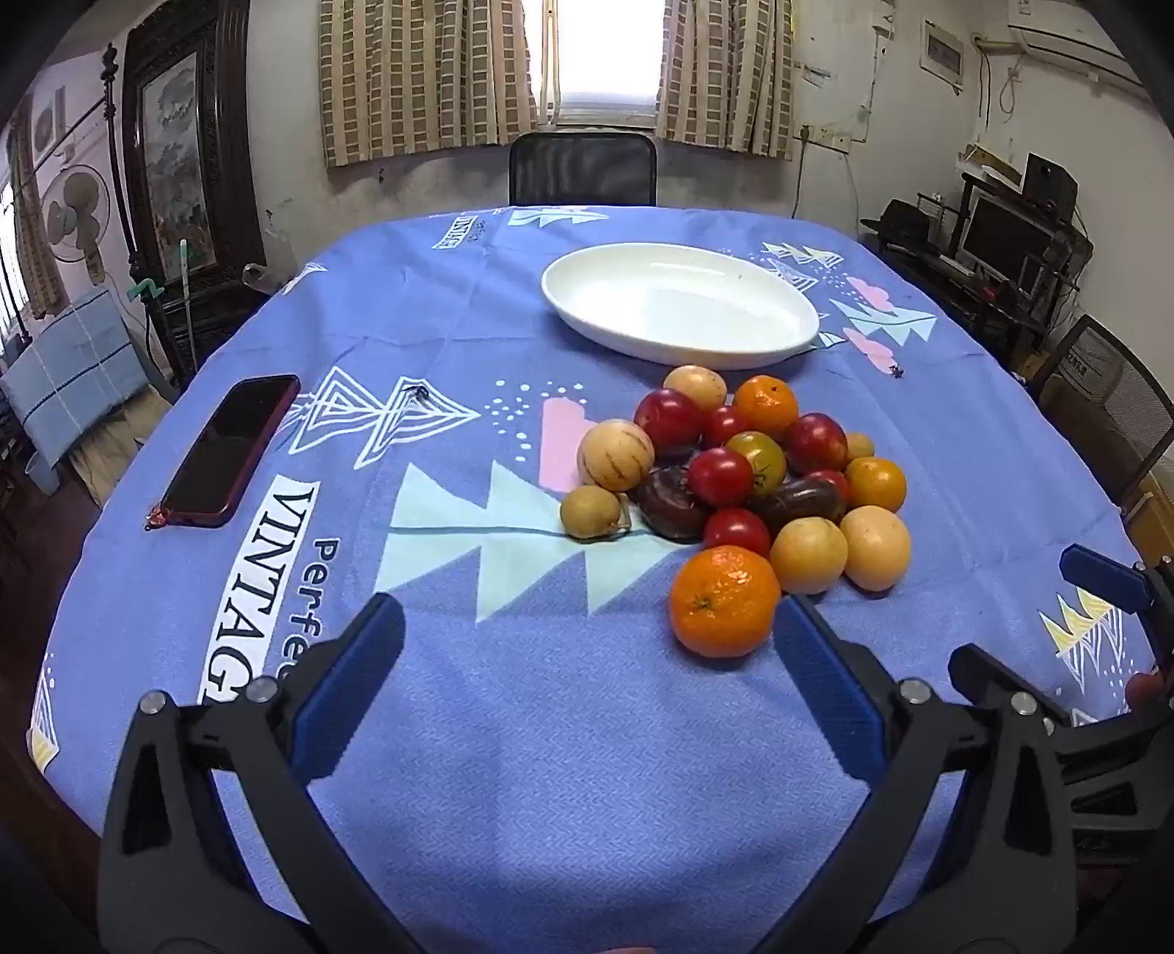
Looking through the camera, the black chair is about 110.0 centimetres away.
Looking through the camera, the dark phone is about 25.5 centimetres away.
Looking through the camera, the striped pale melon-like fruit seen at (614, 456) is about 22.4 centimetres away.
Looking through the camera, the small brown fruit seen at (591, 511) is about 21.2 centimetres away.
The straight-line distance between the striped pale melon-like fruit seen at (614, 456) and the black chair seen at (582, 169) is 122.0 centimetres.
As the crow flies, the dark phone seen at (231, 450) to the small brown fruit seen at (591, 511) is 26.8 centimetres.
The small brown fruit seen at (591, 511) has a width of 3.0 centimetres.
